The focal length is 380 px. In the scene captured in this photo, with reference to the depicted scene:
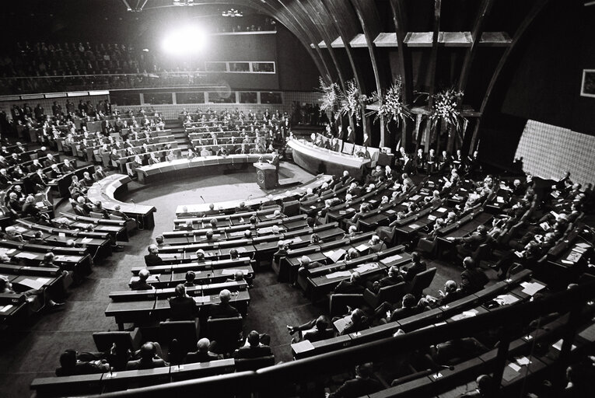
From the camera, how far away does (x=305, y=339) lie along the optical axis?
26.0ft

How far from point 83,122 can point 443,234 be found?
27.7 m

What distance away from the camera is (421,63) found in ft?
78.5

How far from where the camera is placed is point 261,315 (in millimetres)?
10398

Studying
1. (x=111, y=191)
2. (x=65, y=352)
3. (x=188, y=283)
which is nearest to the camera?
(x=65, y=352)

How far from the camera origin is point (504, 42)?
62.2 ft

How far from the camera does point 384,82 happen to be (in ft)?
79.2

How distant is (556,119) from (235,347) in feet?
57.0

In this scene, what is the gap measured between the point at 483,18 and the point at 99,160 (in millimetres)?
23767

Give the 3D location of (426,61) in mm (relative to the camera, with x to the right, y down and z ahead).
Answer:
(8091, -8603, 23766)

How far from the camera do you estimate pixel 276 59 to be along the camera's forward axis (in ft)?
120

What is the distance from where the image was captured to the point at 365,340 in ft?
24.2

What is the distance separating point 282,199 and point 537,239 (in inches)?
430

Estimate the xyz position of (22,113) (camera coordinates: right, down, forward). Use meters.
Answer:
(-20.02, -6.27, 27.66)

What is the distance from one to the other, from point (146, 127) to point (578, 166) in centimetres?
2831

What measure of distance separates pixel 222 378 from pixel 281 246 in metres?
11.2

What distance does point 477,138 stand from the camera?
22562 mm

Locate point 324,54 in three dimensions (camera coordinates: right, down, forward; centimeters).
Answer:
(207, -1099, 2888)

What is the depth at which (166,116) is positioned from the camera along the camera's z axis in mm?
37562

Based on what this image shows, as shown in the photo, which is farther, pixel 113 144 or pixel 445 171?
pixel 113 144

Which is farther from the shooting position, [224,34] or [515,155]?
[224,34]

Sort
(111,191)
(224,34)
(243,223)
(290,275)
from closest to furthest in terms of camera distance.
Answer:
(290,275), (243,223), (111,191), (224,34)

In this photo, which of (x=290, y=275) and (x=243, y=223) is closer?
(x=290, y=275)
